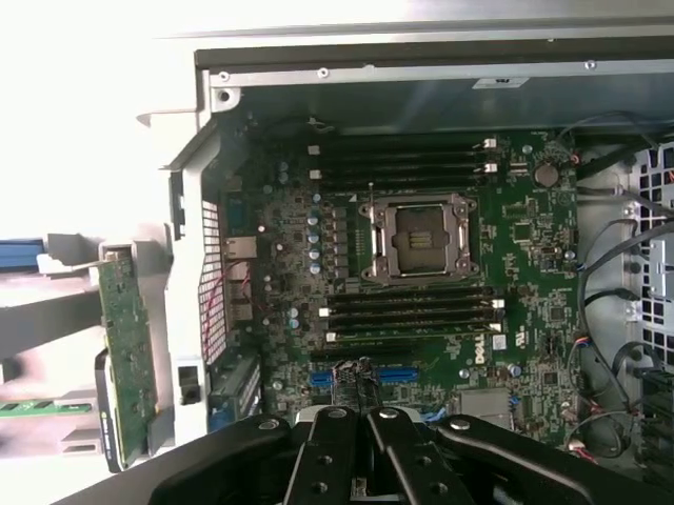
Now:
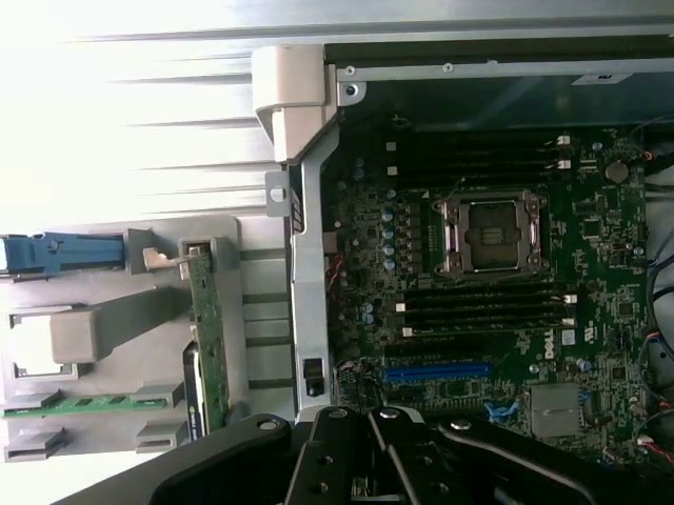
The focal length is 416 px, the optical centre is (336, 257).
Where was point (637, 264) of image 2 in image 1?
[568, 268]
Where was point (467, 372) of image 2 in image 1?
[395, 378]
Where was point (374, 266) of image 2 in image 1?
[300, 271]
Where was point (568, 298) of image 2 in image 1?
[495, 303]
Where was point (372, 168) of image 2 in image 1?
[298, 172]
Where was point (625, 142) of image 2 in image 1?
[555, 145]
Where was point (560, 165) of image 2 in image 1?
[487, 169]
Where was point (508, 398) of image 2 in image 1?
[438, 403]
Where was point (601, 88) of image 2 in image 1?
[507, 92]
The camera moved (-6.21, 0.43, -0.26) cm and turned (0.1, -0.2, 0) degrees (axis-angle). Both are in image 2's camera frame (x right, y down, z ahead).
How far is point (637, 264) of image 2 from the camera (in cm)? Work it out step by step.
Same point in image 1: (568, 268)
Lens distortion: small
Corrected for the turn = (568, 268) rotated by (-0.1, 0.2, 0) degrees = (570, 269)
Shift in x = 570 − 637 = -67 px
Pixels from centre = 570 − 336 = 234 px
Depth = (focal length × move right − pixels from centre × move ahead) / shift = (416 × (-6.21) − 234 × (-0.26)) / (-67) = (-2583.36 − (-60.84)) / (-67) = -2522.52 / (-67) = 37.6 cm
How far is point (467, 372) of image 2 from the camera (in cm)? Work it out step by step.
Same point in image 1: (395, 378)
Lens distortion: small
Corrected for the turn = (395, 378) rotated by (-0.1, 0.2, 0) degrees = (397, 379)
Shift in x = 397 − 467 = -70 px
Pixels from centre = 397 − 336 = 61 px
Depth = (focal length × move right − pixels from centre × move ahead) / shift = (416 × (-6.21) − 61 × (-0.26)) / (-70) = (-2583.36 − (-15.86)) / (-70) = -2567.5 / (-70) = 36.7 cm
